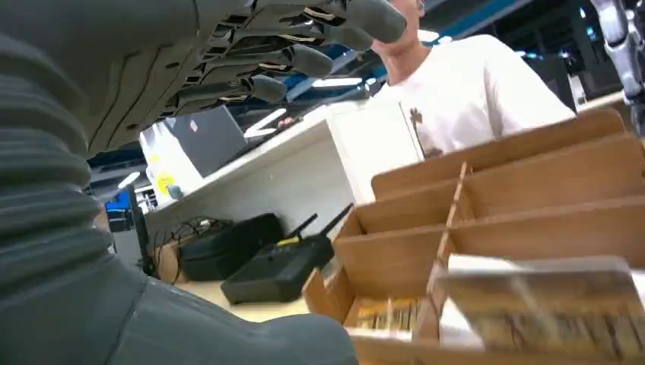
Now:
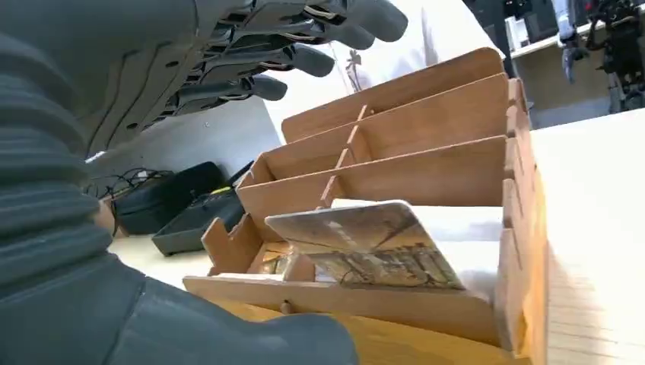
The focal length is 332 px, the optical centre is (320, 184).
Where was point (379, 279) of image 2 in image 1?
[545, 344]
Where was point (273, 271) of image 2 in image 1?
[373, 328]
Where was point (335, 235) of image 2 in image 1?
[512, 295]
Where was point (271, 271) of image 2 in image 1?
[370, 328]
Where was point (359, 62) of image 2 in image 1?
[420, 121]
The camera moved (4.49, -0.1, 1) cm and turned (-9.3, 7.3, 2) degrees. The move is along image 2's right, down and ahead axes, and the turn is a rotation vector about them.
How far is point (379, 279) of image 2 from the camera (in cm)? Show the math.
In image 1: (545, 344)
Lens distortion: small
Without the rotation = (545, 344) rotated by (9.3, -7.3, -2) degrees = (481, 267)
Disparity in x = 481 - 379 = 102 px
Pixels from centre = 481 - 320 = 161 px
Depth = (focal length * move right - pixels from centre * move ahead) / disparity = (332 * 4.49 - 161 * 1) / 102 = (1490.68 - 161) / 102 = 1329.68 / 102 = 13.0 cm
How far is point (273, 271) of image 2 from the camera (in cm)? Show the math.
In image 1: (373, 328)
Lens distortion: small
Without the rotation = (373, 328) rotated by (9.3, -7.3, -2) degrees = (332, 265)
Disparity in x = 332 - 273 = 59 px
Pixels from centre = 332 - 320 = 12 px
Depth = (focal length * move right - pixels from centre * move ahead) / disparity = (332 * 4.49 - 12 * 1) / 59 = (1490.68 - 12) / 59 = 1478.68 / 59 = 25.1 cm
